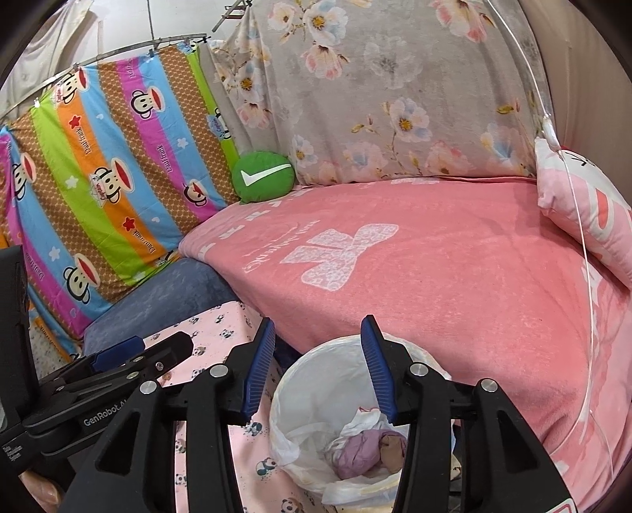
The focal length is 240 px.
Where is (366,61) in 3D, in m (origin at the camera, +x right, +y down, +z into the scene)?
(0.170, -0.713, 0.619)

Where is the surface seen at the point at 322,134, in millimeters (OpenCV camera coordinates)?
(24, -574, 965)

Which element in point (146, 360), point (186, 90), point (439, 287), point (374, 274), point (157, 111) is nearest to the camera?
point (146, 360)

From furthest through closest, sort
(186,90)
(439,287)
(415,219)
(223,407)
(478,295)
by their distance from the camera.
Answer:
(186,90)
(415,219)
(439,287)
(478,295)
(223,407)

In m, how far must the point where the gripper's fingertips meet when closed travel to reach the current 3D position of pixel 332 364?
0.284

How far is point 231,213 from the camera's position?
1.188m

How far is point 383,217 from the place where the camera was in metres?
0.645

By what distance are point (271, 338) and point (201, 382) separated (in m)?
0.046

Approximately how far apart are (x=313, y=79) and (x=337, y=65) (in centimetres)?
13.3

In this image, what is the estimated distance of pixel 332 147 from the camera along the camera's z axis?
0.989 meters

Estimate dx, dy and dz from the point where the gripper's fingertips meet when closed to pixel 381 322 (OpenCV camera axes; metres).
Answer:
(0.095, 0.048, 0.226)

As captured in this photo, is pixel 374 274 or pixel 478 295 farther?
pixel 374 274

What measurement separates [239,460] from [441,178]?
37.85 inches

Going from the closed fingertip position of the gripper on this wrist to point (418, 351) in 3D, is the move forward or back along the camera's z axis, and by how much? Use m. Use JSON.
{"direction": "forward", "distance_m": 0.176}

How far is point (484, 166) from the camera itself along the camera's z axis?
62.1cm

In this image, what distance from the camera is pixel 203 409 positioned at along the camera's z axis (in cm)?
6.0

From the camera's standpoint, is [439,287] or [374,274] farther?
[374,274]

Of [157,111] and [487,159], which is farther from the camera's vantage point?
[157,111]

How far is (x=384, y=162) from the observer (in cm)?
88.9

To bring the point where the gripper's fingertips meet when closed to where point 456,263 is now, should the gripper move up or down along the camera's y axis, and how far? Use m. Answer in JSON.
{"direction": "up", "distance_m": 0.042}

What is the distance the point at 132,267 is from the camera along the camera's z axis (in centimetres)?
90.4

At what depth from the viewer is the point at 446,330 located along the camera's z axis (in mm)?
298

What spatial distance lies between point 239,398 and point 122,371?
69 mm

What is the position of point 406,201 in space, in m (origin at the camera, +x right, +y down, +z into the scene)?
(0.267, -0.195, 0.686)

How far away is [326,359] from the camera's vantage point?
0.374 meters

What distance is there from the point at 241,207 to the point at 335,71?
2.757ft

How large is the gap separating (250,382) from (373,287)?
0.366 meters
